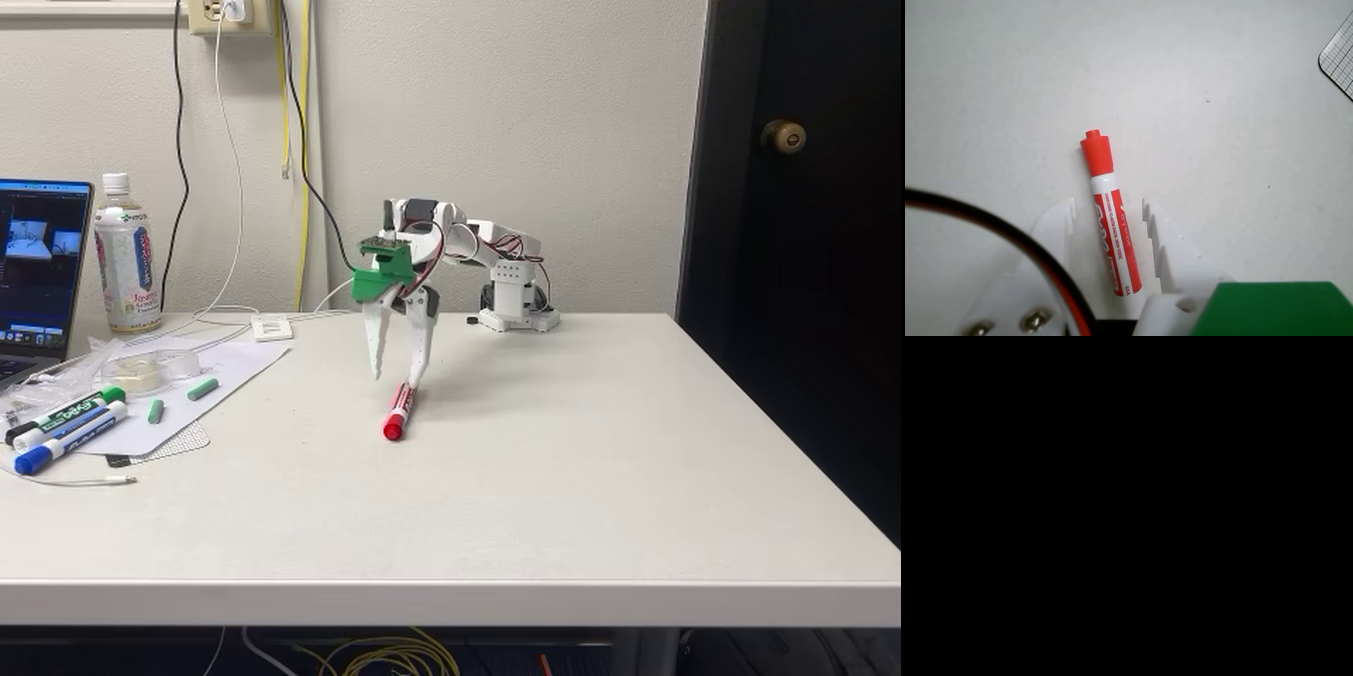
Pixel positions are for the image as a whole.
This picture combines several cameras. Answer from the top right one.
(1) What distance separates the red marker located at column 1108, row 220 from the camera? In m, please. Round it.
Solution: 0.16m.
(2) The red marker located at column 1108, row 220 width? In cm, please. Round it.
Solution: 2cm.
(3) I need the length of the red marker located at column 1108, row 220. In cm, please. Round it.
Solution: 11cm.
